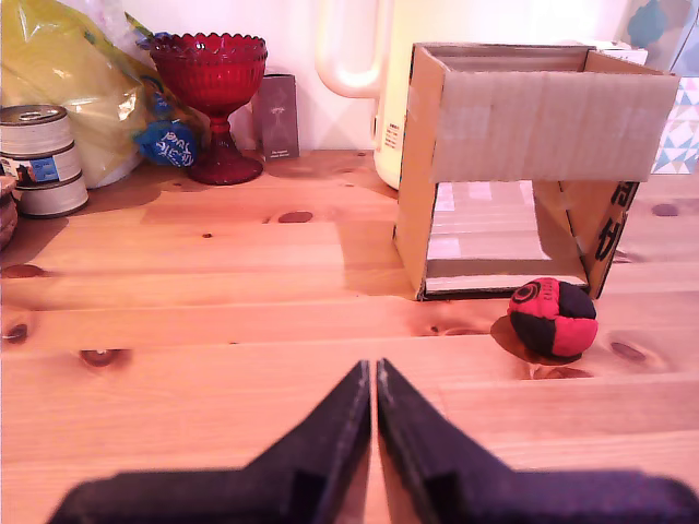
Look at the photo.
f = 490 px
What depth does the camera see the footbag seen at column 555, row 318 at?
Estimated at 32.4 cm.
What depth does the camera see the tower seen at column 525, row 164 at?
Estimated at 33.6 cm.
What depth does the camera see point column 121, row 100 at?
Estimated at 54.7 cm.
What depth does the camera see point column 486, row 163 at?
Estimated at 33.4 cm.
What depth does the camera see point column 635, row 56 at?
Estimated at 55.0 cm.
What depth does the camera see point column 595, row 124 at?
Estimated at 32.0 cm.
